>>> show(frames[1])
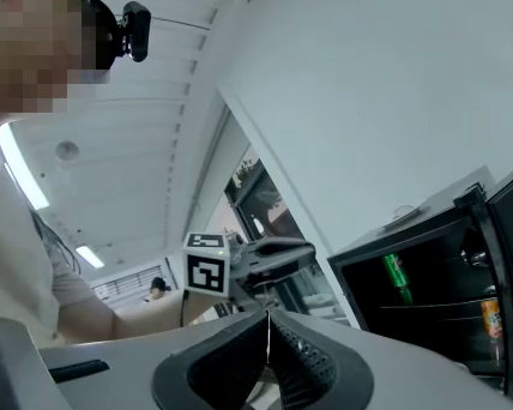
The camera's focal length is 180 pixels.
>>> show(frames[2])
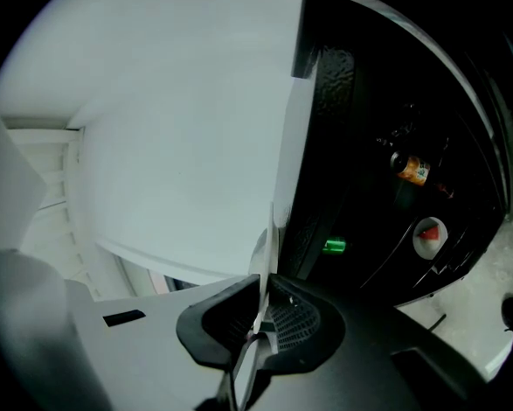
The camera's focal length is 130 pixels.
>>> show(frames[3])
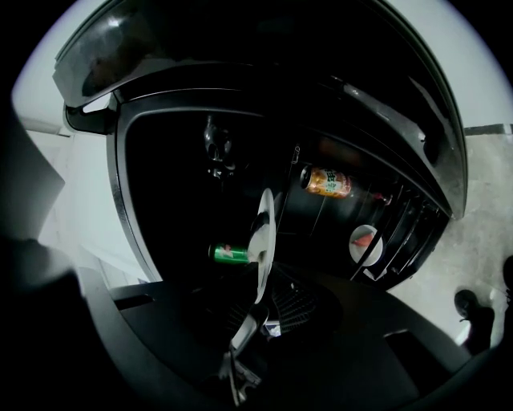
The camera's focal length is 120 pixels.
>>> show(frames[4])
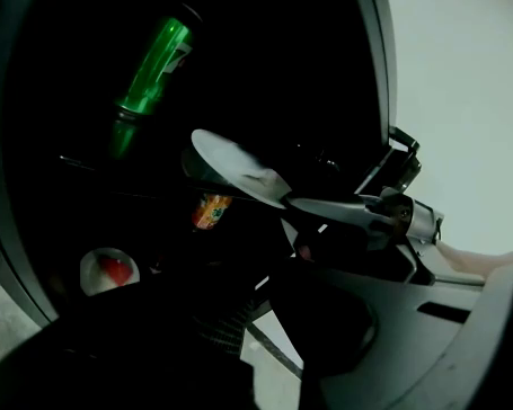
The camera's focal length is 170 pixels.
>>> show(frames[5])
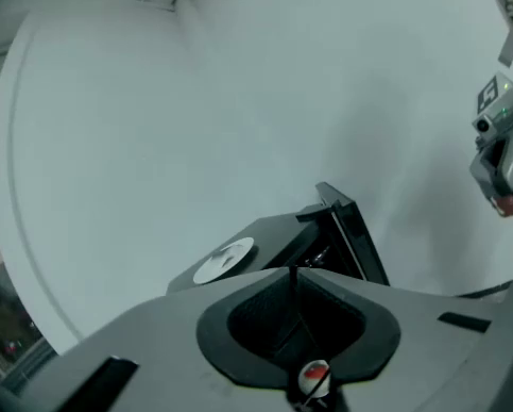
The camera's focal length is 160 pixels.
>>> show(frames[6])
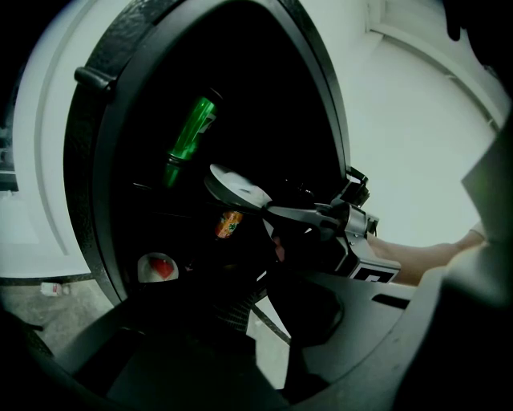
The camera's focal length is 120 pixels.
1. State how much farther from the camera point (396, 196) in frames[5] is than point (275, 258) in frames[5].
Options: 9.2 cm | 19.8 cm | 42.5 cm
19.8 cm
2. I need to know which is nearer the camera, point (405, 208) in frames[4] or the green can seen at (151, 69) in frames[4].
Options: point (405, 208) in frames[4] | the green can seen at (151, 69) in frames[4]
the green can seen at (151, 69) in frames[4]
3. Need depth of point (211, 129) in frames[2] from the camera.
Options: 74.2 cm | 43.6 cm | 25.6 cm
43.6 cm
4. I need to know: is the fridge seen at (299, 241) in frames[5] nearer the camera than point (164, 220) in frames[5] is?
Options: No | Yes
Yes
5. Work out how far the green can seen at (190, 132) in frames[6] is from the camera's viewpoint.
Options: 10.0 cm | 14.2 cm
14.2 cm
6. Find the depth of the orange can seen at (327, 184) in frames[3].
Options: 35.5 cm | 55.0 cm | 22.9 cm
22.9 cm
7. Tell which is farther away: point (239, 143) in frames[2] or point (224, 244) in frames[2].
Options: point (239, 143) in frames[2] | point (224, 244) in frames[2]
point (224, 244) in frames[2]
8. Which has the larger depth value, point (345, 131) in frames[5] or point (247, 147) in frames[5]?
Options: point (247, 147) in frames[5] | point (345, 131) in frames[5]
point (247, 147) in frames[5]
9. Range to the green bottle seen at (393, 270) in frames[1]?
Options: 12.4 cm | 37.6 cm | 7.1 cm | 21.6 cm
37.6 cm
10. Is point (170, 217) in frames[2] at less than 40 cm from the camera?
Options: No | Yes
No
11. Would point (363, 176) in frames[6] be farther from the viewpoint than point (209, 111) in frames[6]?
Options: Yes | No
Yes
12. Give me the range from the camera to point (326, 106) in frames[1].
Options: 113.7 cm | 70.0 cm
70.0 cm
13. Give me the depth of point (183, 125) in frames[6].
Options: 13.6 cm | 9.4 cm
13.6 cm
